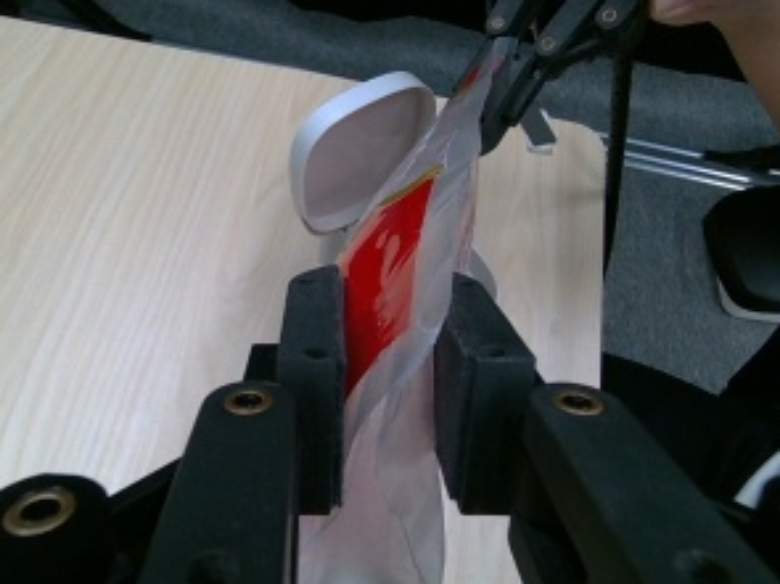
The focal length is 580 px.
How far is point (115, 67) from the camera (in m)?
0.483
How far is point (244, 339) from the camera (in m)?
0.381
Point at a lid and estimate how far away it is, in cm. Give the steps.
Pixel: (358, 138)
Endpoints: (299, 212), (406, 74)
Apparent size = sqrt((406 - 299)^2 + (212 - 74)^2) = 175 px
Actual size: about 7.5 cm
Distance from the camera = focal length * actual size / apparent size = 580 * 7.5 / 175 = 24.9 cm
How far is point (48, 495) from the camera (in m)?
0.063
